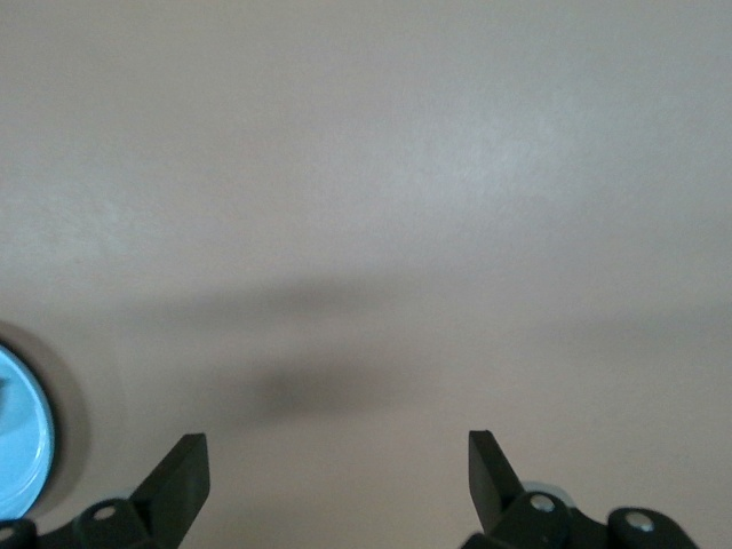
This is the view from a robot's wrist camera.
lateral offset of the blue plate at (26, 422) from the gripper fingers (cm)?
Left 29 cm
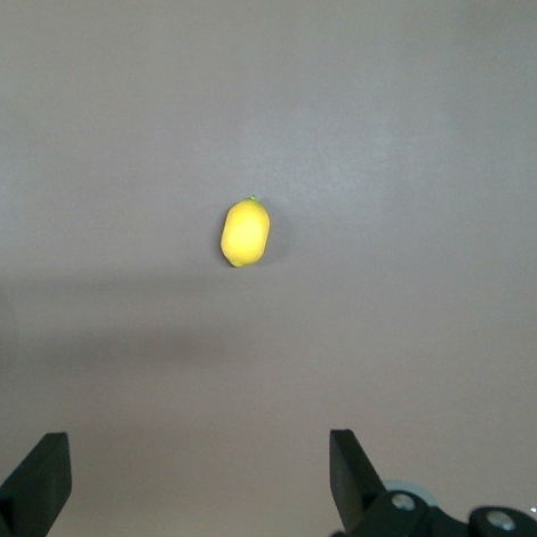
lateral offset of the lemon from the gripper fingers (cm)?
Right 4 cm
